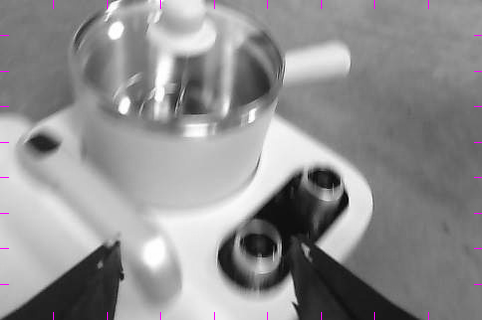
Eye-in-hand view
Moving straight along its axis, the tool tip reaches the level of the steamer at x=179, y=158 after 0.170 meters.
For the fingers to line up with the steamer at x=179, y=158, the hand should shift 0.019 meters to the left.
